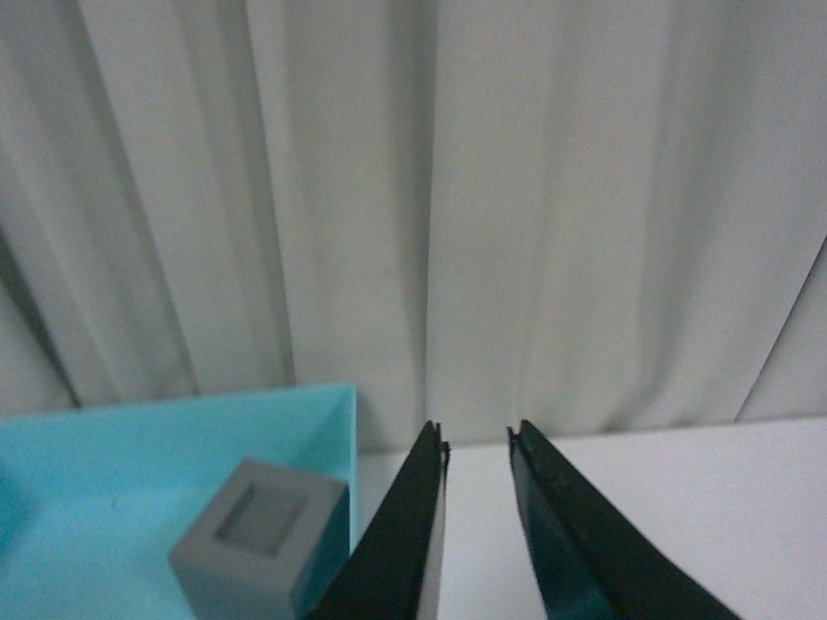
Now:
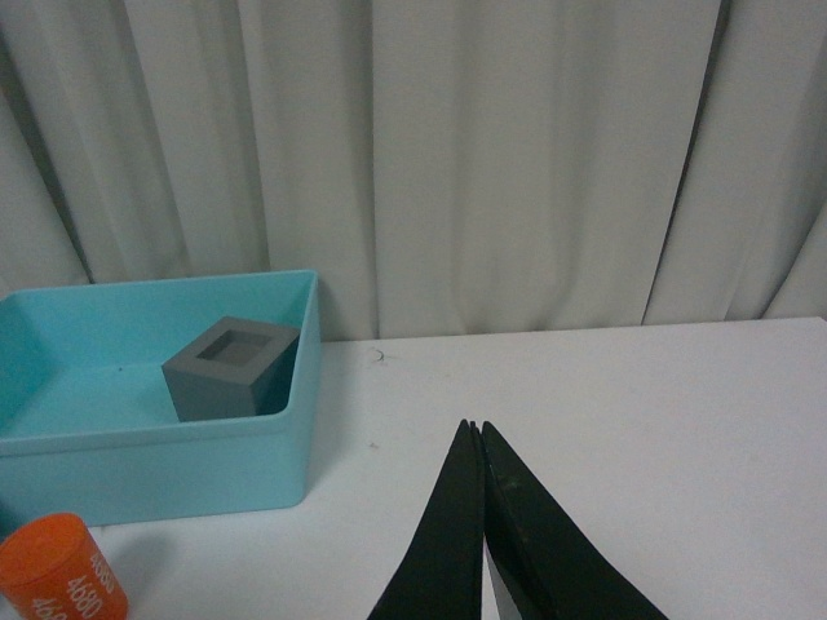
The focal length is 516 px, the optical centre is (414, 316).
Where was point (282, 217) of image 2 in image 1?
[312, 328]
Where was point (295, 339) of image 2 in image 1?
[340, 501]
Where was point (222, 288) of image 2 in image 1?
[238, 411]
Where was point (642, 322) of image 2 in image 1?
[736, 420]
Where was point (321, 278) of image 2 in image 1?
[359, 390]
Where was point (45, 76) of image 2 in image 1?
[1, 171]
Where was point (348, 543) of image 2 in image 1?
out of view
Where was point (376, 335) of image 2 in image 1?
hidden
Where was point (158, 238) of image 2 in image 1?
[155, 352]
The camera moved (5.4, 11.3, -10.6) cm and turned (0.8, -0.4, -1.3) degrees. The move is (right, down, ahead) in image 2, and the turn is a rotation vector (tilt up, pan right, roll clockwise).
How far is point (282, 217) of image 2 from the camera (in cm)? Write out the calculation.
Match in image 1: (312, 328)
Lens distortion: small
Without the rotation = (312, 328) rotated by (-0.8, 0.4, 1.3) degrees = (315, 333)
Shift in y = 333 − 217 = 116 px
Pixels from centre = 333 − 316 = 17 px
Depth = (focal length × move down − pixels from centre × move ahead) ÷ shift = (516 × 11.3 − 17 × (-10.6)) ÷ 116 = (5830.8 − (-180.2)) ÷ 116 = 6011 ÷ 116 = 51.8 cm
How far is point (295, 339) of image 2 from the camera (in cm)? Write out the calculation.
Match in image 1: (340, 501)
Lens distortion: small
Without the rotation = (340, 501) rotated by (-0.8, 0.4, 1.3) degrees = (339, 507)
Shift in y = 507 − 339 = 168 px
Pixels from centre = 507 − 316 = 191 px
Depth = (focal length × move down − pixels from centre × move ahead) ÷ shift = (516 × 11.3 − 191 × (-10.6)) ÷ 168 = (5830.8 − (-2024.6)) ÷ 168 = 7855.4 ÷ 168 = 46.8 cm
